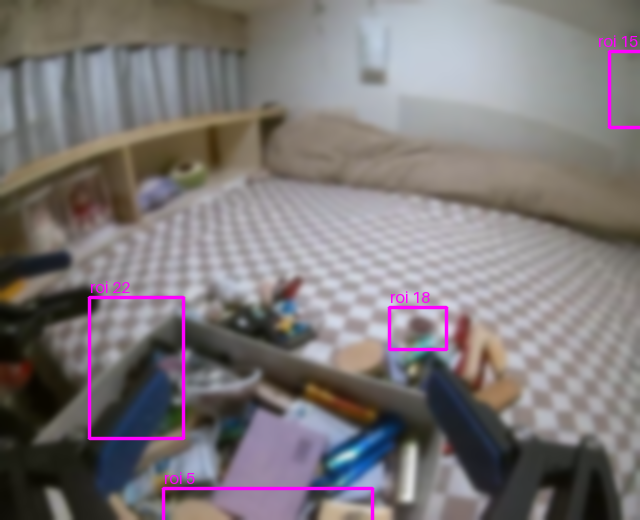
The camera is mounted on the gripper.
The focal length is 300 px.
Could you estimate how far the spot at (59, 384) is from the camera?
35.6 cm
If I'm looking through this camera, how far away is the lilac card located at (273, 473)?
18.8 cm
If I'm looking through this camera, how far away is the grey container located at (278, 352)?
27.2 cm
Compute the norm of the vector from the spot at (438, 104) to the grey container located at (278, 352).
138.3 cm
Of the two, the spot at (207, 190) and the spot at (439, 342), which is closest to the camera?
the spot at (439, 342)
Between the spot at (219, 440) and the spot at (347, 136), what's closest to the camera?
the spot at (219, 440)
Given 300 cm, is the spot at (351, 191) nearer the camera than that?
yes
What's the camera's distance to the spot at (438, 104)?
120.6 cm
